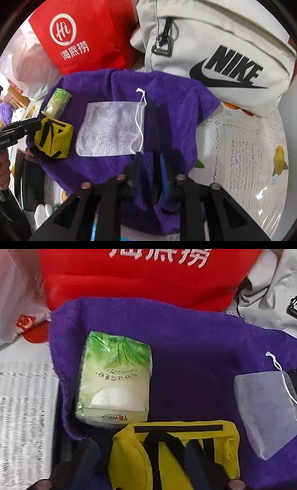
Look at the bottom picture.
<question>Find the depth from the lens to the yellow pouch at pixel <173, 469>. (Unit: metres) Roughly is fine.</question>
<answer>about 0.14 m</answer>
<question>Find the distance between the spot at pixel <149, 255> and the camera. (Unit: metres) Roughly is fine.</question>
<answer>about 0.18 m</answer>
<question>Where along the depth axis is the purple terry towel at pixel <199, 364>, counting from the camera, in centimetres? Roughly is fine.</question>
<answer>about 22 cm</answer>
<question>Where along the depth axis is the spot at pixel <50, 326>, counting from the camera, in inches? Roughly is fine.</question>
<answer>about 7 in</answer>
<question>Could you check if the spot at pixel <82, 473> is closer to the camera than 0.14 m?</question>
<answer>yes</answer>
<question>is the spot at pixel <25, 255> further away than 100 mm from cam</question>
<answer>yes</answer>
